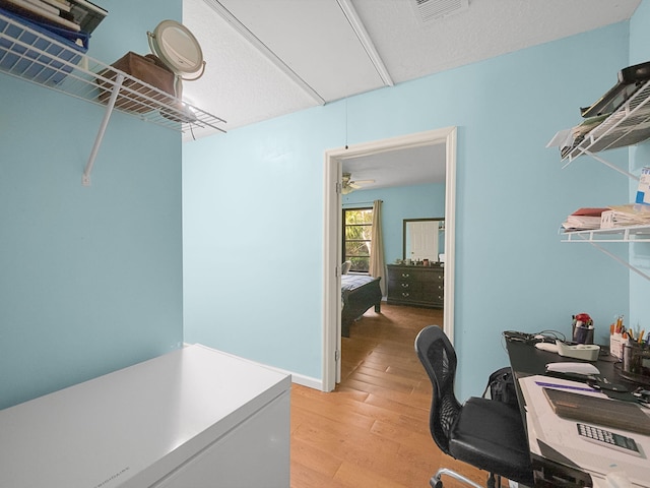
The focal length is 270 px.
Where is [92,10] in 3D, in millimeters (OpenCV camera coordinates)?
(-606, -609, 694)

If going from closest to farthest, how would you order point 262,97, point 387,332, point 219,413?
point 219,413, point 262,97, point 387,332

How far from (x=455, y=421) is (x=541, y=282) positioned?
3.50ft

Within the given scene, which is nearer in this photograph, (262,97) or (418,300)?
(262,97)

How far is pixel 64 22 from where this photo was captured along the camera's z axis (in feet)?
2.08

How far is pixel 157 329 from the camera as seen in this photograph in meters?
1.12

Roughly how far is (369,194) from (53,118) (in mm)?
6180

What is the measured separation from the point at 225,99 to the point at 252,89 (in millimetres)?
300

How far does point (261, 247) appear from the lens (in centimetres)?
276

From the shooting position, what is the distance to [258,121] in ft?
8.91

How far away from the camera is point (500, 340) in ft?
5.94

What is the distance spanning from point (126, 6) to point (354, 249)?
6.18m

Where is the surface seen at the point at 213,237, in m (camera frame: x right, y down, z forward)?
(-1.29, -0.08, 3.07)

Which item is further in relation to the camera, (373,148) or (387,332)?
(387,332)

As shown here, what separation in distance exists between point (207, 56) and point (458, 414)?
8.49 ft

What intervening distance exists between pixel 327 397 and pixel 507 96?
8.81ft

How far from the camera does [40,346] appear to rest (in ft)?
2.64

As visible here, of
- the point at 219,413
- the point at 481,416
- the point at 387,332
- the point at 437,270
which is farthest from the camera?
the point at 437,270

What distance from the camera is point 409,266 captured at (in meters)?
5.70

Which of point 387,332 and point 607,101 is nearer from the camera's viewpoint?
point 607,101

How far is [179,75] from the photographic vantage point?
970mm

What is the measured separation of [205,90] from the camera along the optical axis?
86.3 inches

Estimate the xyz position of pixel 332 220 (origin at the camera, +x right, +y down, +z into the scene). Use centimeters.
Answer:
(7, -22, 241)
